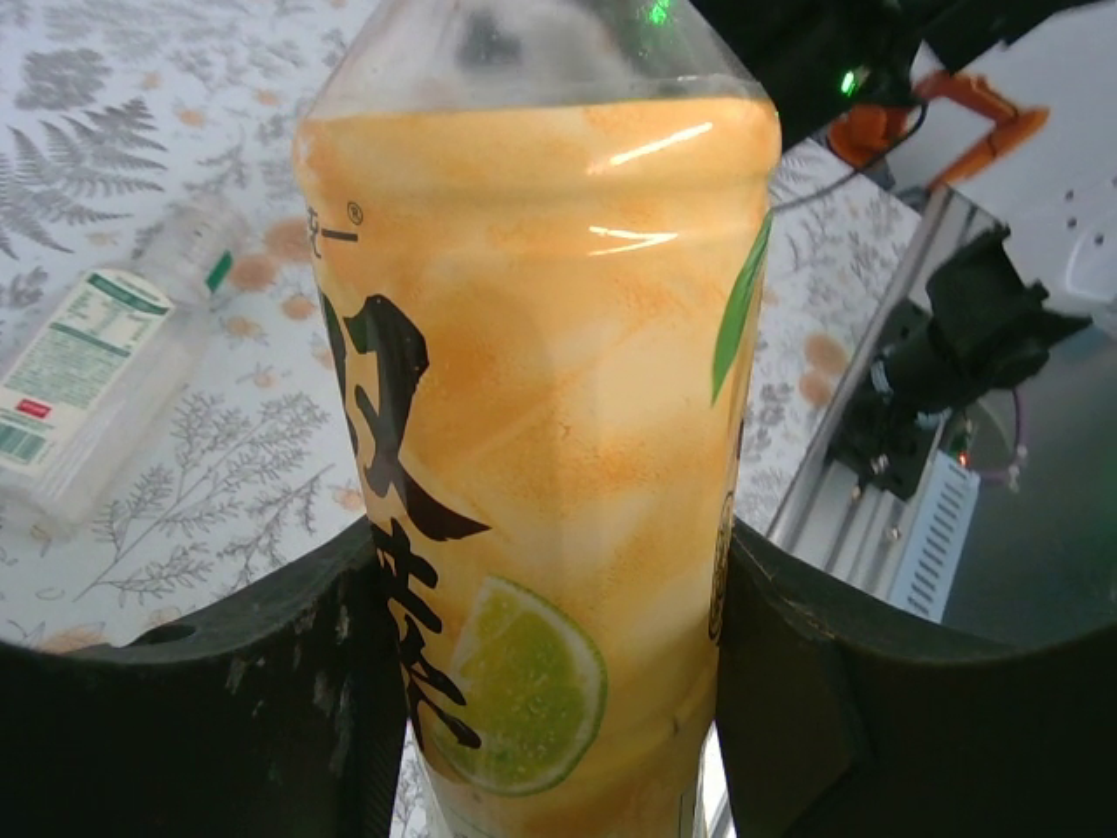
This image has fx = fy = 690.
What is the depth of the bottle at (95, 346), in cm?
35.7
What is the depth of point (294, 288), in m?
0.44
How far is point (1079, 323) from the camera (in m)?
0.42
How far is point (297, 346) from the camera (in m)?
0.42
